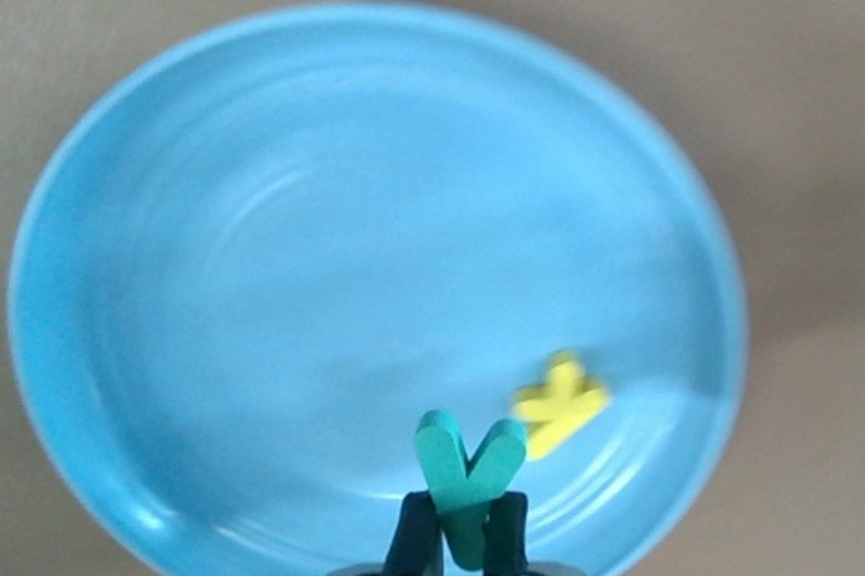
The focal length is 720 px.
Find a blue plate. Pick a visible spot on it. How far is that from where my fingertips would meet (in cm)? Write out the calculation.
Where the fingertips would meet: at (465, 533), depth ≈ 16.4 cm
Blue plate: at (247, 275), depth ≈ 20.3 cm
Forward = object depth - fingertip depth = 20.3 - 16.4 = 3.9 cm
Right of the fingertips ≈ -6.4 cm
Down from the fingertips ≈ -5.9 cm
Distance = √(forward² + right² + down²) = √(3.9² + (-6.4)² + (-5.9)²) = 9.5 cm
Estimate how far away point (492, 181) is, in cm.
19.4
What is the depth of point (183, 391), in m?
0.213
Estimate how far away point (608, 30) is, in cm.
18.6
